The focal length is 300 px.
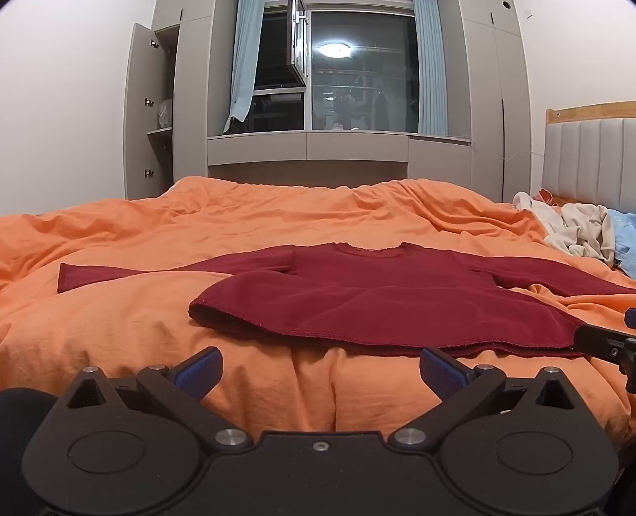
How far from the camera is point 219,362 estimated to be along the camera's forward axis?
0.129 metres

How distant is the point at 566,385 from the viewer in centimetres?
6.6

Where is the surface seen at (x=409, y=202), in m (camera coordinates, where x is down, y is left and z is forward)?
(-0.200, -0.325, 1.047)

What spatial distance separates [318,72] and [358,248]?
2462 millimetres

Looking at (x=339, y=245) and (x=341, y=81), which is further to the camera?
(x=341, y=81)

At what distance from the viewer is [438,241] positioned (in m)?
0.765

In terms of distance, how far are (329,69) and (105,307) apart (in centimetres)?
287.7

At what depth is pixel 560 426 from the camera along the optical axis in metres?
0.047

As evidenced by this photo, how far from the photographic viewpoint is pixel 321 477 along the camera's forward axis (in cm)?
4.5

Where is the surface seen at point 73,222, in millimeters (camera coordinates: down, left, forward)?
(-101, 626, 591)

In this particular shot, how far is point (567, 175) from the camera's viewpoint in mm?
1152

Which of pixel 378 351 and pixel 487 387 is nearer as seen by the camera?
pixel 487 387

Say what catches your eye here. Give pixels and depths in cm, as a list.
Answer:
- orange duvet (114, 321): 21.8 cm

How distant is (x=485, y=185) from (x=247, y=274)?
207.3cm

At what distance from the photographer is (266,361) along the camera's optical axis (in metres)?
0.216

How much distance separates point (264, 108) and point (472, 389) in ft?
9.287

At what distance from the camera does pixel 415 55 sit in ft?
7.717

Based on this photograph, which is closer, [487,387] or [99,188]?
[487,387]
